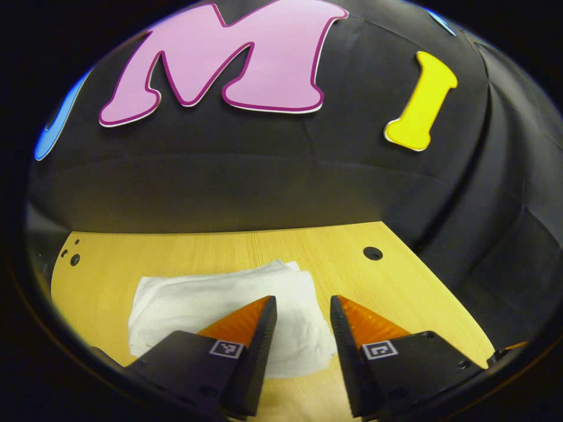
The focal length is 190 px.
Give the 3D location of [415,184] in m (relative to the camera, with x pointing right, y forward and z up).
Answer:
(0.375, 0.427, 0.089)

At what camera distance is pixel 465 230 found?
0.404m

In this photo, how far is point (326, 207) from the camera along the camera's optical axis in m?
0.423

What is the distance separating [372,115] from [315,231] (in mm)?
333

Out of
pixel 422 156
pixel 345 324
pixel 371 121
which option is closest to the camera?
pixel 345 324

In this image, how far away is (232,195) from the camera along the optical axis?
34.6 cm

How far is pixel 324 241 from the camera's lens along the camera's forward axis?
43.6cm

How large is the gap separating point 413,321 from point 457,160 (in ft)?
1.826

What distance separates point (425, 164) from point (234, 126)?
0.472 meters

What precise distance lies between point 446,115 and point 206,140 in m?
0.538

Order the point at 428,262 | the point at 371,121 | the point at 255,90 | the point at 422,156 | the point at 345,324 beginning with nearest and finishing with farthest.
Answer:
the point at 345,324
the point at 255,90
the point at 371,121
the point at 422,156
the point at 428,262

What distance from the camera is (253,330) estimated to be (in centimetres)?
9.5

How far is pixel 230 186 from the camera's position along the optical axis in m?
0.329

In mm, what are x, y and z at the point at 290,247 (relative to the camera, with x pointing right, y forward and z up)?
(19, 409, -93)

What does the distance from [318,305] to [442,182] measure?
0.570 m

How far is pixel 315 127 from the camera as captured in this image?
28.1cm

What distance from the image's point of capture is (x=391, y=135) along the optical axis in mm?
310

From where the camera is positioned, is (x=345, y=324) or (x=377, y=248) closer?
(x=345, y=324)

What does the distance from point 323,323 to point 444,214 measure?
62.1cm

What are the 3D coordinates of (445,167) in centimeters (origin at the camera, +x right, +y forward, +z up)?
(49.3, 39.6, 15.9)

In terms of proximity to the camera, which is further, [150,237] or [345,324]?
[150,237]

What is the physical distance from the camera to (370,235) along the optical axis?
0.474 meters

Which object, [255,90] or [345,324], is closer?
[345,324]
